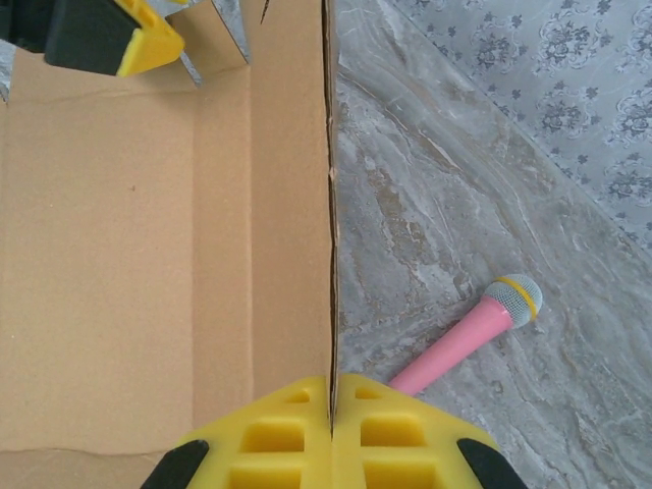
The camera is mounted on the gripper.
How much distance separates the camera from pixel (358, 252) in inches? Format: JSON Answer: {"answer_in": 16.1}
Distance of the pink stick at (464, 341) from the lens in inches? Format: JSON Answer: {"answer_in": 14.6}
Pixel (51, 168) — depth in inches? Format: JSON Answer: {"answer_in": 11.5}
Need depth of pixel (229, 41) from the camera. (in inches) Format: JSON Answer: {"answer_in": 10.6}
Please give distance of pixel (174, 291) from the pink stick at (464, 341). (in inches) Format: JSON Answer: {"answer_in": 10.2}
How far apart are pixel (405, 354) and pixel (358, 252) in real space, point to point in inches? Format: JSON Answer: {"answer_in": 4.4}
